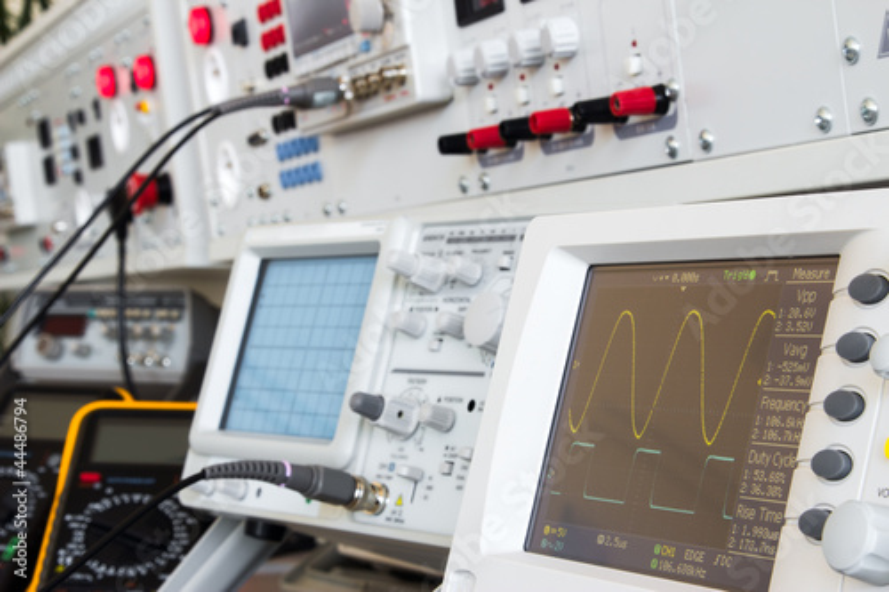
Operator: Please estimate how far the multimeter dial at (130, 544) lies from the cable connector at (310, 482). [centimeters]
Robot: Straight line: 14.0 centimeters.
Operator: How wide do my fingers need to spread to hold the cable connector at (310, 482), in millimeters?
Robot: Something like 12 millimeters.
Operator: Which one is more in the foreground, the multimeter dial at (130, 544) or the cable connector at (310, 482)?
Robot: The nearer one is the cable connector.
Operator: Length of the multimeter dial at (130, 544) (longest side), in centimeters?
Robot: I'd say 6.2 centimeters.
